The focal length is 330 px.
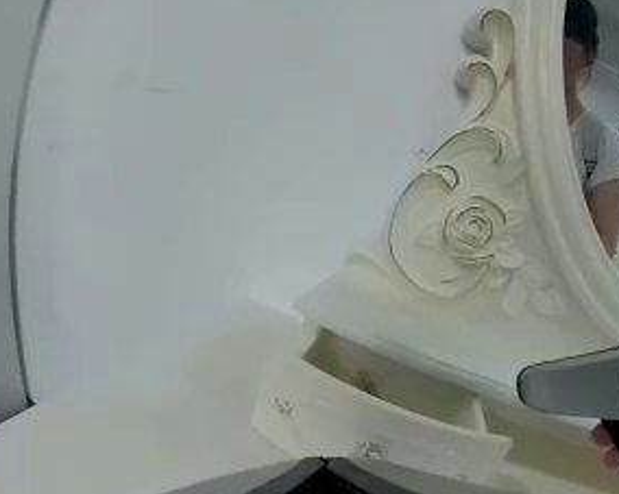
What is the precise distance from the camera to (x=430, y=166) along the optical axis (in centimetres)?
32.5

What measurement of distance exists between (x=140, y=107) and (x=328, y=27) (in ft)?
1.025

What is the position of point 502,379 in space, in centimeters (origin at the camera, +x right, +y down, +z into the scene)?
(14.8, 9.8, 21.4)

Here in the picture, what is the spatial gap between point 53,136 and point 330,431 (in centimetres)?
74.9

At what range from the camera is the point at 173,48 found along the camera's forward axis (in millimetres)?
460

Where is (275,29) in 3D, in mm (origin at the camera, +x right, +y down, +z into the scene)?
(-45, -288, 404)

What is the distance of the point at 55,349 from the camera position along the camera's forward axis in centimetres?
66.6

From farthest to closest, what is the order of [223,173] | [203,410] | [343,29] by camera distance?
1. [223,173]
2. [343,29]
3. [203,410]

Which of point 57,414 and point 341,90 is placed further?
point 341,90

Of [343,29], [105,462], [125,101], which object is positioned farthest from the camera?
[125,101]

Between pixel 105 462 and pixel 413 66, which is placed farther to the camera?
pixel 413 66

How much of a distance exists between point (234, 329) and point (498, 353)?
0.275 metres

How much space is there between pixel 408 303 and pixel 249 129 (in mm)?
299

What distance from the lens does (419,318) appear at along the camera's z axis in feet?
0.995

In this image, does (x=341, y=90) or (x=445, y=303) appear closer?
(x=445, y=303)

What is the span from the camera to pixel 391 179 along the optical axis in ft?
1.230

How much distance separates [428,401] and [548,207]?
220 mm

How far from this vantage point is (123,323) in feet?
1.826

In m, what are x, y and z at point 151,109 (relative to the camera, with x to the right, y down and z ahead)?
(-0.245, -0.220, 0.483)

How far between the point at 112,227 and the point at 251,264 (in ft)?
0.946

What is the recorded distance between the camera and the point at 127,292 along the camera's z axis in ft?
1.778

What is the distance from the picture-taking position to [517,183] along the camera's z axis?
0.299m

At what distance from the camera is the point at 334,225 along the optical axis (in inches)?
15.90
